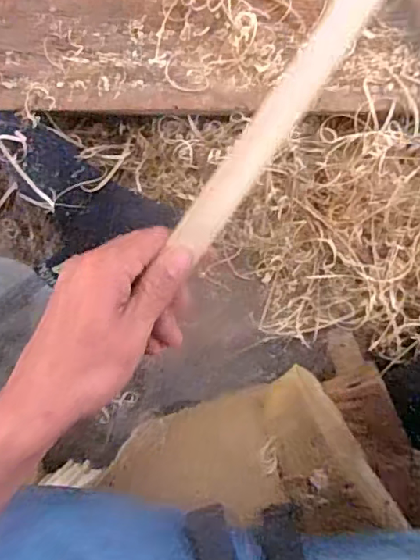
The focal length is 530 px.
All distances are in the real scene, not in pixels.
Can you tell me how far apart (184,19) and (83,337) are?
0.304 metres

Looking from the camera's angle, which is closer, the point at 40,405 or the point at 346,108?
the point at 40,405

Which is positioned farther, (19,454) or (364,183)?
(364,183)

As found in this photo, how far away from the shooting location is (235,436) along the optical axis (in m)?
0.462

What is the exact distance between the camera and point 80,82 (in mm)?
467

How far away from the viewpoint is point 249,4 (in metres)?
0.429

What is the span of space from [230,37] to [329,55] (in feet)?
0.628

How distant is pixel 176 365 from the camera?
582mm

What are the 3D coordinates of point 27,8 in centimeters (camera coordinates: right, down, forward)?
(-16.5, -24.4, 44.9)

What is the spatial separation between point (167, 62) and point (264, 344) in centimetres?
29.5

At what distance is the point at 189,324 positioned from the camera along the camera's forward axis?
22.26 inches

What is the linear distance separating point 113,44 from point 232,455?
36.4 cm

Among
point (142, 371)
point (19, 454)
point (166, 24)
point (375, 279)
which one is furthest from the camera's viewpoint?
point (142, 371)

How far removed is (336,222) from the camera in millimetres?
511

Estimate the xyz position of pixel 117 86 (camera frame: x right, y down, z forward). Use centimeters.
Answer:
(-8.5, -17.7, 46.6)

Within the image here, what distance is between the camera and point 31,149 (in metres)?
0.480

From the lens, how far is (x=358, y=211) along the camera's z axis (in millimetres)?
502

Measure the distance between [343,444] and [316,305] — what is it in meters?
0.142

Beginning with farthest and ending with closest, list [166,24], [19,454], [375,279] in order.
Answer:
[375,279]
[166,24]
[19,454]

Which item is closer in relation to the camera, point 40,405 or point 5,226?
point 40,405

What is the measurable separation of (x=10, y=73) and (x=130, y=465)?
359mm

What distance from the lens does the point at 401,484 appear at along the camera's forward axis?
0.459 metres

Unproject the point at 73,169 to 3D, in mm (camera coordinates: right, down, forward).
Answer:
(-124, -102, 481)
